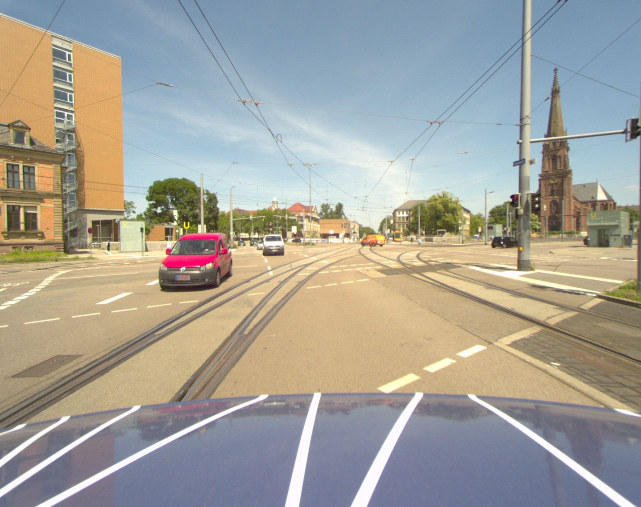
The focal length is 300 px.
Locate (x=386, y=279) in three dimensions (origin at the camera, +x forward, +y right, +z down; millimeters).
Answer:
(11387, 2473, 987)

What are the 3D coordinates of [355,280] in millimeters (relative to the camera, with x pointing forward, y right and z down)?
(11656, 1340, 1020)

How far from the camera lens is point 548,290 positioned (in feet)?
28.6

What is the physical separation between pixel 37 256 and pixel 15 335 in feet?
85.3

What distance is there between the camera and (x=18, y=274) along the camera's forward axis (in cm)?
1508

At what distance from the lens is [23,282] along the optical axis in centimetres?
1213

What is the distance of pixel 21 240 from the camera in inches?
1178

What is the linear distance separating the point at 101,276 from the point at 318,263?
37.8 ft

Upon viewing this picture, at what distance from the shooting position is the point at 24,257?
27084 millimetres

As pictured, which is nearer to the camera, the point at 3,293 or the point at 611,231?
the point at 3,293

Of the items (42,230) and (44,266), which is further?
(42,230)

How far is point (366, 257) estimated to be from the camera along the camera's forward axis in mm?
24237

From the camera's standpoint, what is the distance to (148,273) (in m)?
14.5

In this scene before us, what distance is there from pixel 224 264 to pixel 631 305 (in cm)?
1106

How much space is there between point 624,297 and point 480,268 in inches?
295

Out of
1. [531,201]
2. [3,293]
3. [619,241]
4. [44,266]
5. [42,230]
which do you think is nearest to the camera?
[3,293]

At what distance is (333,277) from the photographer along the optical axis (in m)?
12.6

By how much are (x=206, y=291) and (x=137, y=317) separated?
9.89 ft

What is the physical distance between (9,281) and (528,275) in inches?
822

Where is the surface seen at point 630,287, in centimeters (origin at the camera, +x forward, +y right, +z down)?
(808, 818, 90)

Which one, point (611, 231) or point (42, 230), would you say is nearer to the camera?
point (42, 230)

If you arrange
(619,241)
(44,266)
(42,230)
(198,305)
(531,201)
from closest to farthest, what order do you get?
(198,305), (531,201), (44,266), (42,230), (619,241)

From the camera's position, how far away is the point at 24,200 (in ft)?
98.0
